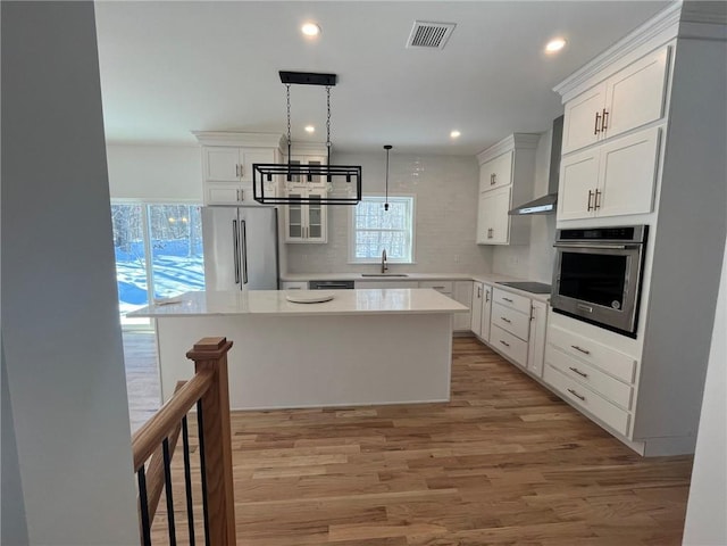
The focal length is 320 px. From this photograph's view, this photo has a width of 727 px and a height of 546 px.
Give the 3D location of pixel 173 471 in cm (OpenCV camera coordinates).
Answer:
(-121, 127, 205)

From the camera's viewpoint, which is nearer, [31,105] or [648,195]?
[31,105]

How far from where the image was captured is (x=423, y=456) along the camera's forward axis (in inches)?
84.4

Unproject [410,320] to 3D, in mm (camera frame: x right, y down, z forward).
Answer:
(409, 409, 2791)

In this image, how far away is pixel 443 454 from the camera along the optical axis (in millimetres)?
2170

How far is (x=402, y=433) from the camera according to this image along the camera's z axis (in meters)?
2.40

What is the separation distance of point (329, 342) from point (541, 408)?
1.91 m

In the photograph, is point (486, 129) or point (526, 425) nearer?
point (526, 425)

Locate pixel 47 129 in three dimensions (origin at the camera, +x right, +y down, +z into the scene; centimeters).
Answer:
(-37, -17, 38)

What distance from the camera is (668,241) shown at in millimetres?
1979

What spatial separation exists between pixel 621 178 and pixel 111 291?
9.15 feet

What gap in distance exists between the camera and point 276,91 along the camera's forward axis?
2.84m

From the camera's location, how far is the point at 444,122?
11.7 feet

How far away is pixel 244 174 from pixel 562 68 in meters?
3.42

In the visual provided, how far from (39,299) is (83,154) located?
20 centimetres

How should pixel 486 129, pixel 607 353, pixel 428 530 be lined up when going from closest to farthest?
1. pixel 428 530
2. pixel 607 353
3. pixel 486 129

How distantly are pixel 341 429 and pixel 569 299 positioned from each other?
2.10 metres

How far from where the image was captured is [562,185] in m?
2.76

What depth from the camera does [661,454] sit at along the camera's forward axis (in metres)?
2.18

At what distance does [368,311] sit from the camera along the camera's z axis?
8.27 feet

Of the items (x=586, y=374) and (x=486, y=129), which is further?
(x=486, y=129)

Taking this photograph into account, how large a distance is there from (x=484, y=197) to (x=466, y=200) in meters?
0.29

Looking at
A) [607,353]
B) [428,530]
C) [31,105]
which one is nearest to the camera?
[31,105]
